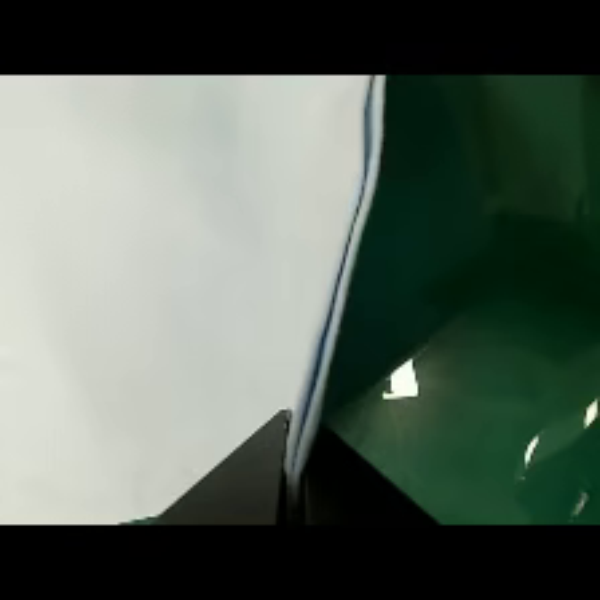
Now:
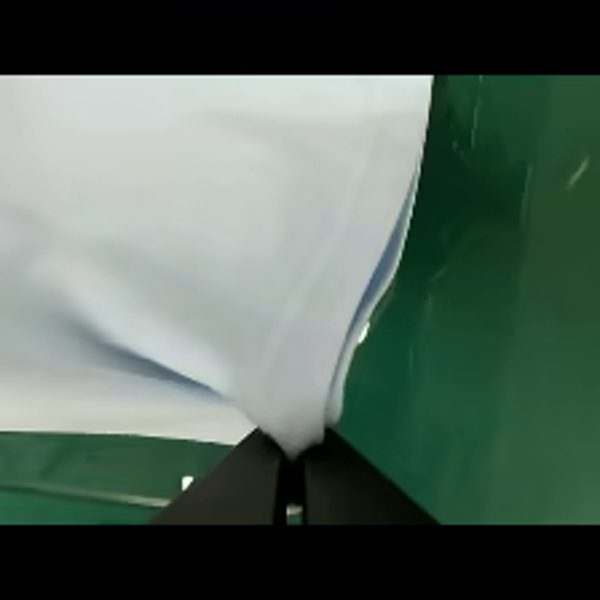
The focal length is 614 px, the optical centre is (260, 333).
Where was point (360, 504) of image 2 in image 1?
on the gripper
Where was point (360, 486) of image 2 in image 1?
on the gripper
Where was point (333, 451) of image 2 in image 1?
on the gripper
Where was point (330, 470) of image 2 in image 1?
on the gripper
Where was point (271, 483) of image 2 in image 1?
on the gripper
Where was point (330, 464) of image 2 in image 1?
on the gripper
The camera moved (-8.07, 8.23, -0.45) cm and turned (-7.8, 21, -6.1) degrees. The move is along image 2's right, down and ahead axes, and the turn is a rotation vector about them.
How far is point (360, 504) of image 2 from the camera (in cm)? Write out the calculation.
Match in image 1: it moves with the camera, so can't triangulate
Depth by eye ≈ 11.0 cm
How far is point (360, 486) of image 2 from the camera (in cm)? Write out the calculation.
Match in image 1: it moves with the camera, so can't triangulate
Depth by eye ≈ 11.8 cm
